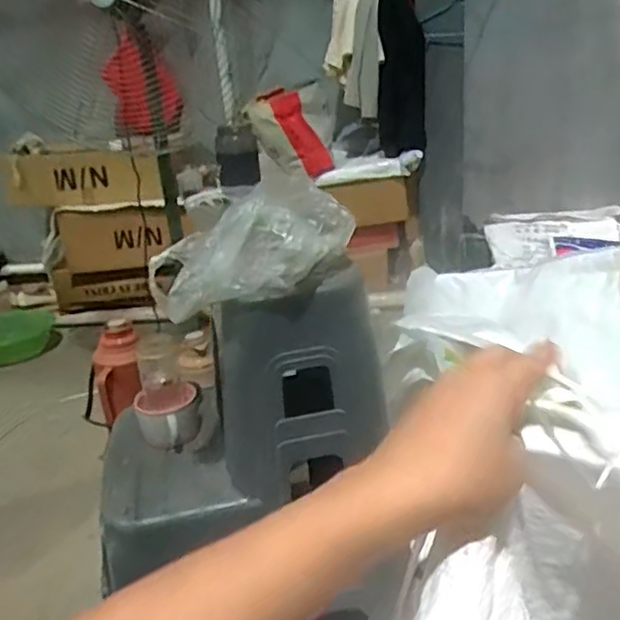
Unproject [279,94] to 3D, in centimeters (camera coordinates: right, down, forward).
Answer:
(-9.6, -68.4, 200.6)

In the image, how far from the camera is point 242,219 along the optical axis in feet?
2.753

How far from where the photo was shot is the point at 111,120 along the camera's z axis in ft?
6.350

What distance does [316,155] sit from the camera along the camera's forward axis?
82.69 inches

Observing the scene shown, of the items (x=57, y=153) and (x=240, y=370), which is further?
(x=57, y=153)

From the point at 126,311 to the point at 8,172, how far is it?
65.3cm

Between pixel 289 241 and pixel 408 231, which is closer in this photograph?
pixel 289 241

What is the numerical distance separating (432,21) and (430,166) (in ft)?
1.528

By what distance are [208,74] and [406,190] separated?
785mm

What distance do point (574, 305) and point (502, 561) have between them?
122.4 cm

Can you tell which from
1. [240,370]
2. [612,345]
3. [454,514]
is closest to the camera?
[454,514]

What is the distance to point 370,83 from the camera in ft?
6.723

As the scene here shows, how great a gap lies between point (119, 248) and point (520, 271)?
1.332 meters

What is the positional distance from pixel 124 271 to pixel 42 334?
0.374 metres

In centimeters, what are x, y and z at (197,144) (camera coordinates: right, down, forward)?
(-40.0, -59.1, 225.6)

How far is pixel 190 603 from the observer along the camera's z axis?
258 mm

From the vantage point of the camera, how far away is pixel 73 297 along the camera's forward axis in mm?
2229

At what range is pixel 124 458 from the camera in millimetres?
1093

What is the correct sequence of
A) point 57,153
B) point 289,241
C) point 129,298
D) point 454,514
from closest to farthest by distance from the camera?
point 454,514
point 289,241
point 57,153
point 129,298

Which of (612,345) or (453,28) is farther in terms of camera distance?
(453,28)

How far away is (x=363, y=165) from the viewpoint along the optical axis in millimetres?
2203

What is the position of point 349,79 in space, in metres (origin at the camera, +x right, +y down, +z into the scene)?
(0.128, -0.750, 2.058)

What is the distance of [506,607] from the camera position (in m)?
0.323
